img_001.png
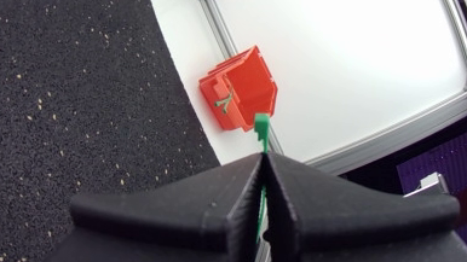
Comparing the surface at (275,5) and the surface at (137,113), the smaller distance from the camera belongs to the surface at (137,113).
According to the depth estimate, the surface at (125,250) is 4.2 centimeters from the camera.
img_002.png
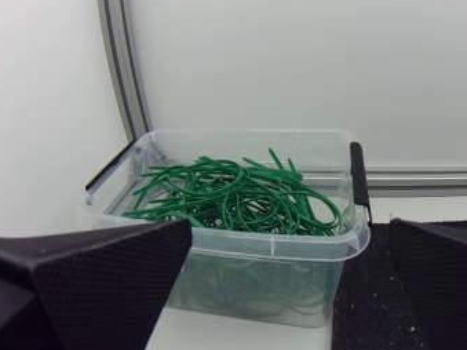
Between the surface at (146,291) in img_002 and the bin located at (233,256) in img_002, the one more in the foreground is the surface at (146,291) in img_002.
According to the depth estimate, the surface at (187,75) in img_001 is 59.1 centimeters from the camera.
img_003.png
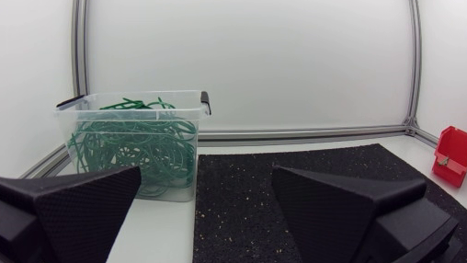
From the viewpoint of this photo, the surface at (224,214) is 31.7 centimeters away.
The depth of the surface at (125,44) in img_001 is 39.5 centimeters.
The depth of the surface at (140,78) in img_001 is 41.0 centimeters.
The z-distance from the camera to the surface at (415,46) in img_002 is 39.0 centimeters.
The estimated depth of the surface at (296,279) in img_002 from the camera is 26.7 centimeters.
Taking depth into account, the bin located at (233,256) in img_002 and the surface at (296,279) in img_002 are 6.7 centimeters apart.
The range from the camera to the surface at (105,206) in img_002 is 33.9 centimeters.
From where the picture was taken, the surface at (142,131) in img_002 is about 58.0 centimeters away.
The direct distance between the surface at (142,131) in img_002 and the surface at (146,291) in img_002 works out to 53.0 centimeters.
